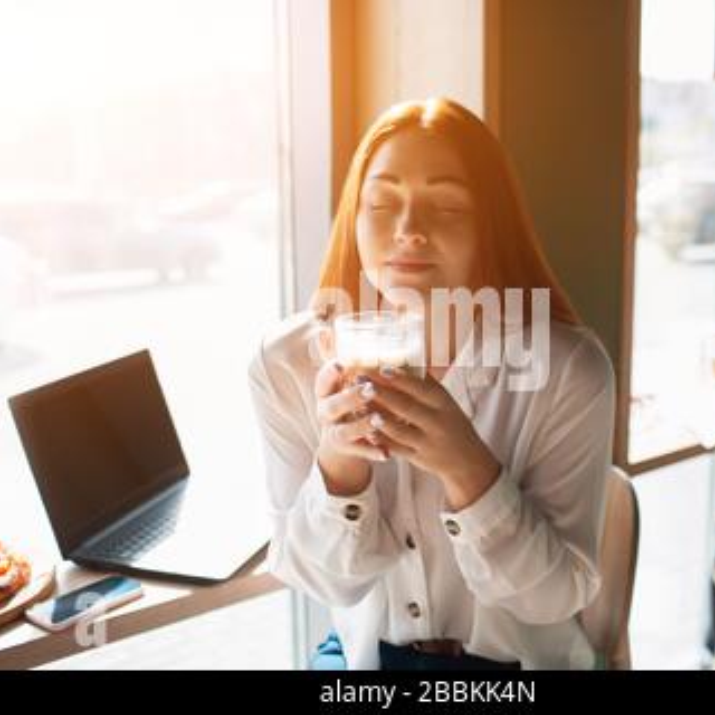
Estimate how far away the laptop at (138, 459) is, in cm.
108.4
